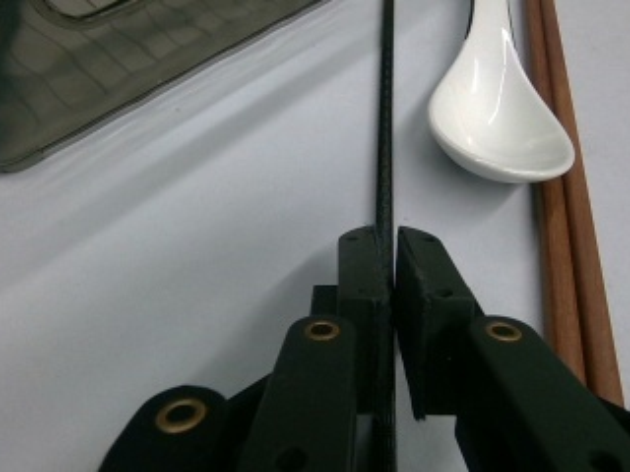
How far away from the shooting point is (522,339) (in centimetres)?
6.6

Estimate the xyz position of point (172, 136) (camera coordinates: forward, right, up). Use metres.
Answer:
(0.137, -0.044, 0.031)

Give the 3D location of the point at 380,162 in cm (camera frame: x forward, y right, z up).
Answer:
(13.4, 2.1, 2.3)

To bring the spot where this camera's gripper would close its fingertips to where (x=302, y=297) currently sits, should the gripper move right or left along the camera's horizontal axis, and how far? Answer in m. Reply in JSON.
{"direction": "left", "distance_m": 0.022}

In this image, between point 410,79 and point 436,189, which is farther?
point 410,79

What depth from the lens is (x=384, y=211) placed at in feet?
0.41

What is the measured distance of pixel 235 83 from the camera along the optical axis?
0.15 meters

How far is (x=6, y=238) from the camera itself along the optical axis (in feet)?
0.39

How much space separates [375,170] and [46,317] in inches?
3.82

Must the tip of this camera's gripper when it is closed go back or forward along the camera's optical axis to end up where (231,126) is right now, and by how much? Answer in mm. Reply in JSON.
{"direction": "forward", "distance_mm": 28}

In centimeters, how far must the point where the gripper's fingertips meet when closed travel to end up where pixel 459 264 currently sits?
2.3

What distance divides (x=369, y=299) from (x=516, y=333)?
2.5 cm

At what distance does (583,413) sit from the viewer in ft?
0.17

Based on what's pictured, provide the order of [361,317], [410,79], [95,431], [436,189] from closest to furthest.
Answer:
[361,317] < [95,431] < [436,189] < [410,79]

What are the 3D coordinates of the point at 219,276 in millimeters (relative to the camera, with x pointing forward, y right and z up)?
(116, -25, -11)

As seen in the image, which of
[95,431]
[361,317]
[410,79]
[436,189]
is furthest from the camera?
[410,79]

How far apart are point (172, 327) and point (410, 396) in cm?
6.1

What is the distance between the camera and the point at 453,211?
5.02 inches

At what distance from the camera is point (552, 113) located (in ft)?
0.46

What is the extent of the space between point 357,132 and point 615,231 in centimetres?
8.7

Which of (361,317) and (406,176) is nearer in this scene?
(361,317)

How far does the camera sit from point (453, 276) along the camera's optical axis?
0.260 ft

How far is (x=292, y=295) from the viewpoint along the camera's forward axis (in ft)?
0.37

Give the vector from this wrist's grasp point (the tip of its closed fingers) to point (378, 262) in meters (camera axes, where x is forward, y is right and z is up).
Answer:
(-0.024, -0.005, 0.002)

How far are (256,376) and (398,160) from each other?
78mm
